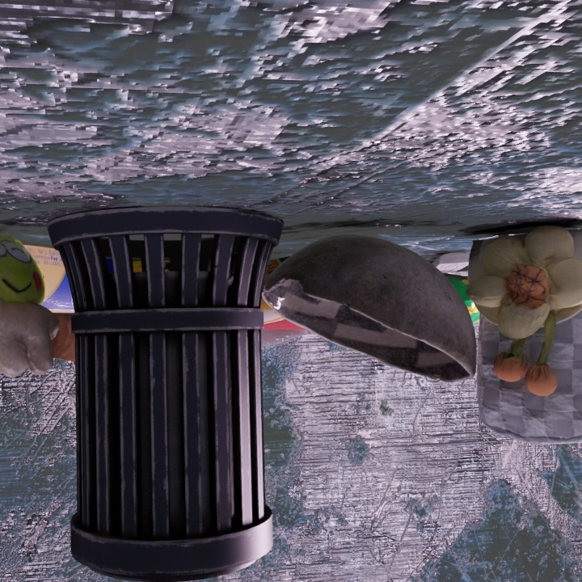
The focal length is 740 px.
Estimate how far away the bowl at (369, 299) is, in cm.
59.3
